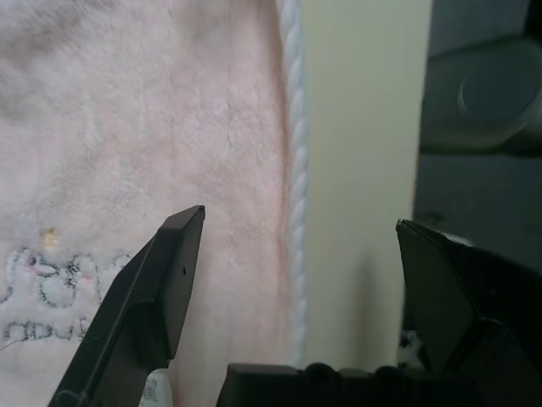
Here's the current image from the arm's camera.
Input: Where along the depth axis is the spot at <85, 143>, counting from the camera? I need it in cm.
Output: 15.9 cm
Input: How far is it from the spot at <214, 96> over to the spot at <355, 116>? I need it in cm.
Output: 6.6 cm
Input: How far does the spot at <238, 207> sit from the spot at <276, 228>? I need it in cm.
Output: 2.1 cm
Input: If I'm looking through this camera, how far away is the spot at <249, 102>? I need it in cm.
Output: 16.0 cm
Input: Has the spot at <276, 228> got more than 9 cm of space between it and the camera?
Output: yes
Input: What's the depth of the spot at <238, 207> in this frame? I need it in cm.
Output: 16.6 cm
